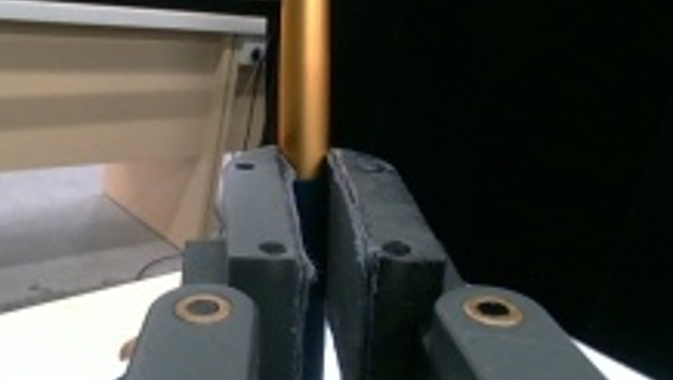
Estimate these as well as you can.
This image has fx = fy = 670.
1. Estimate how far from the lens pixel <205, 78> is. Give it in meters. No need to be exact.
1.84 meters
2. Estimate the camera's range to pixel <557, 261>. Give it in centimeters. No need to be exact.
116 centimeters
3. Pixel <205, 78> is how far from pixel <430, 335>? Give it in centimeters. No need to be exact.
182 centimeters
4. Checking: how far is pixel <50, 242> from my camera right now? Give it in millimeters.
1876 millimeters
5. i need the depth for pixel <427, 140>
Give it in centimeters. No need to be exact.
131 centimeters
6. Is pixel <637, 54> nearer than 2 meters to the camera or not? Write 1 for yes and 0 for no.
1
